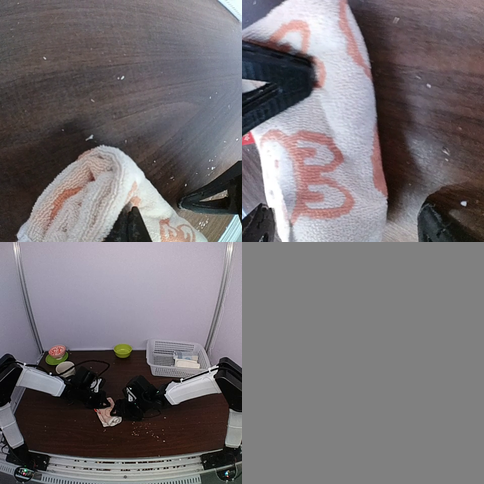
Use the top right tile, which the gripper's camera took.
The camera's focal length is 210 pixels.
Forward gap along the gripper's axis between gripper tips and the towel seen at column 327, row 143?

Roughly 1.5 centimeters ahead of the tips.

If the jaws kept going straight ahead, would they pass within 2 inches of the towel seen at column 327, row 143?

yes

